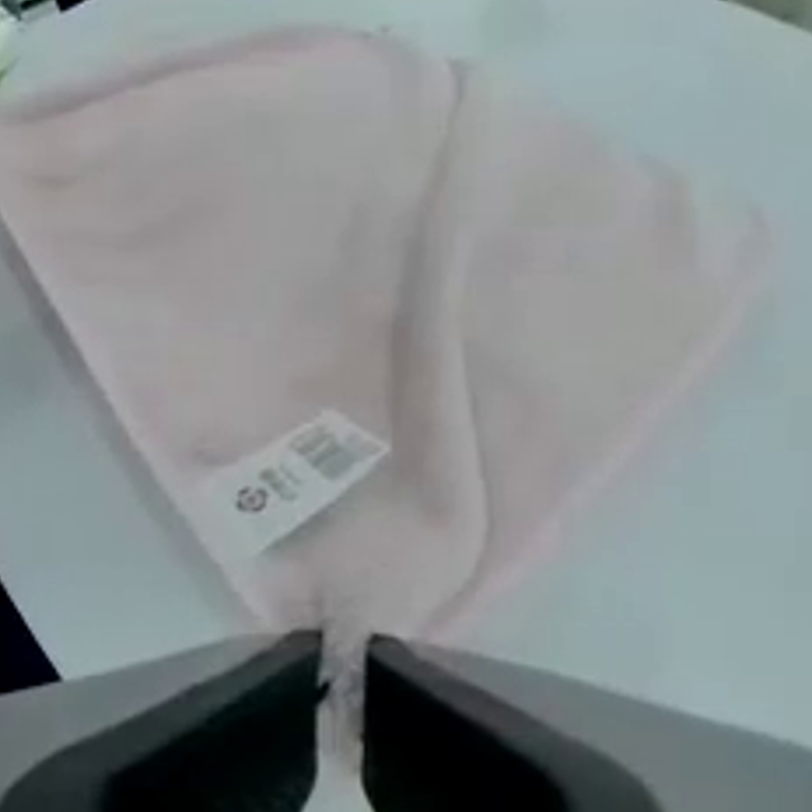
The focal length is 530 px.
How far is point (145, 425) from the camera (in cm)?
21.6
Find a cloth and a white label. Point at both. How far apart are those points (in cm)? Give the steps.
Cloth: at (271, 229), depth ≈ 25.4 cm
White label: at (271, 491), depth ≈ 18.7 cm
Gap in the image plane ≈ 11.6 cm
Depth gap = 25.4 - 18.7 = 6.7 cm
Distance = √(gap in the image plane² + depth gap²) = √(11.6² + 6.7²) = 13.4 cm
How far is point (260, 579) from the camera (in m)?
0.168
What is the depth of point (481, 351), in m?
0.203
